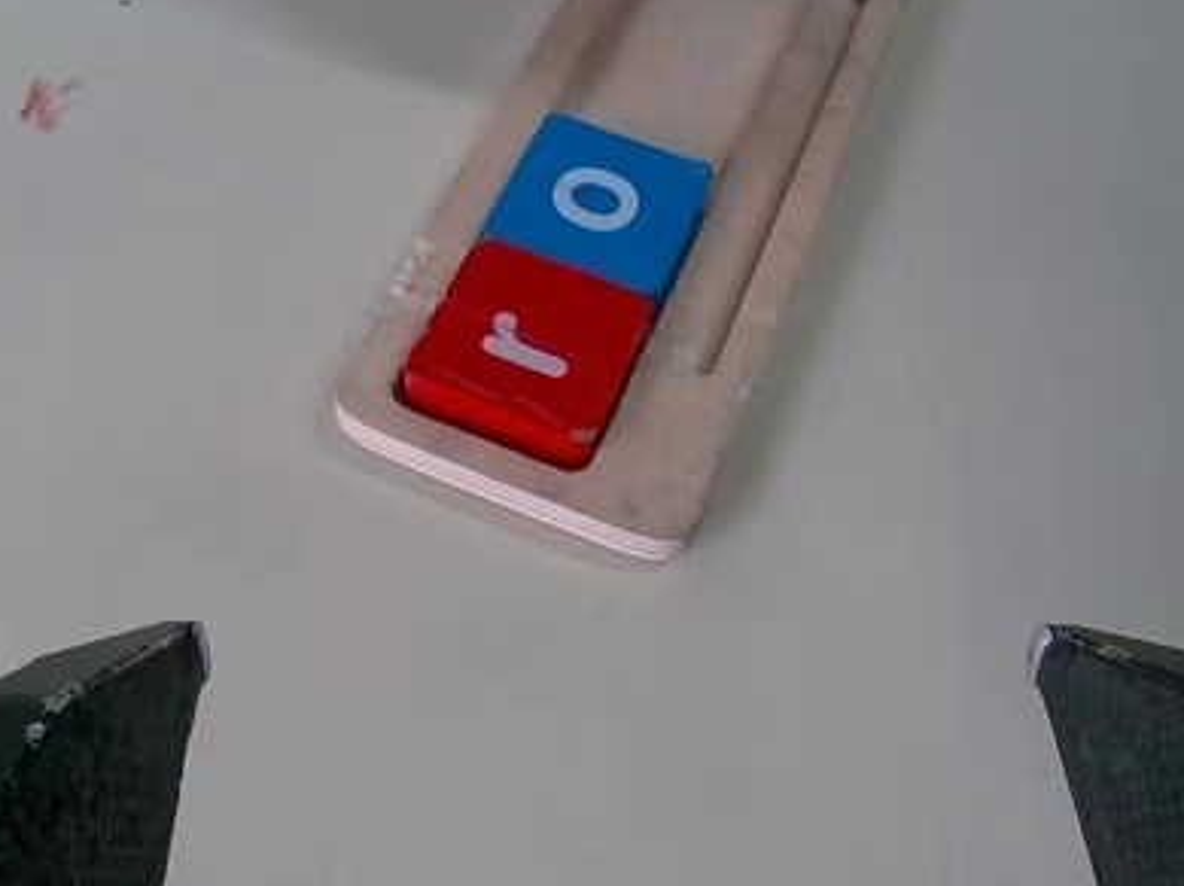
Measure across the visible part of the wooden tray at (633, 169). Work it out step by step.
Real size ≈ 5.8 cm
Endpoints: (494, 112), (812, 244)
Apparent size = √((812 − 494)² + (244 − 112)²) = 344 px
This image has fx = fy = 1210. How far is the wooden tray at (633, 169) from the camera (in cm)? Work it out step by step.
Depth = focal length × real size / apparent size = 1210 × 5.8 / 344 = 20.4 cm
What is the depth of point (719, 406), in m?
0.185
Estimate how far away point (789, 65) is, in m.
0.219
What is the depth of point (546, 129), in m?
0.198
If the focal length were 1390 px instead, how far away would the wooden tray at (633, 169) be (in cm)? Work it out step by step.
Depth = focal length × real size / apparent size = 1390 × 5.8 / 344 = 23.4 cm
